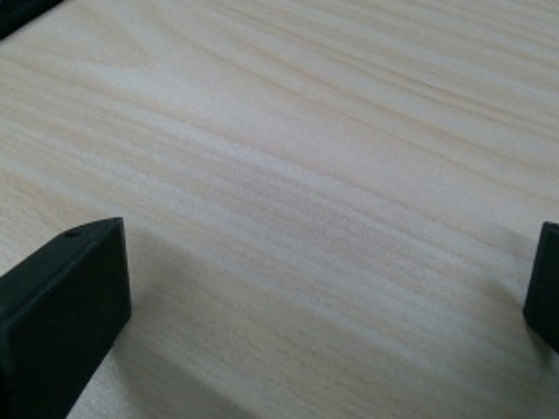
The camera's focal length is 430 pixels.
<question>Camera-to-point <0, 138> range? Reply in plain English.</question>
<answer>The distance between the lens and point <0, 138> is 11.9 cm.</answer>
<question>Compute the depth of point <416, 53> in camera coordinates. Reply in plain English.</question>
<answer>The z-distance from the camera to point <416, 53> is 13.4 cm.</answer>
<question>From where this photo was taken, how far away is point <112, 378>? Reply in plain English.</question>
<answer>The scene depth at point <112, 378> is 9.0 cm.</answer>
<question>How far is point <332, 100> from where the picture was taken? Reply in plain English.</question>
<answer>Along the camera's viewing axis, point <332, 100> is 12.5 cm out.</answer>
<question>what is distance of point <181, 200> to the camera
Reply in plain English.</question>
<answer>Point <181, 200> has a depth from the camera of 11.0 cm.</answer>
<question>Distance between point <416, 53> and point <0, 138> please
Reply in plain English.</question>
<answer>A string stretched from point <416, 53> to point <0, 138> would measure 12.6 cm.</answer>
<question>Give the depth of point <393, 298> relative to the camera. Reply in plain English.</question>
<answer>Point <393, 298> is at a depth of 9.8 cm.</answer>
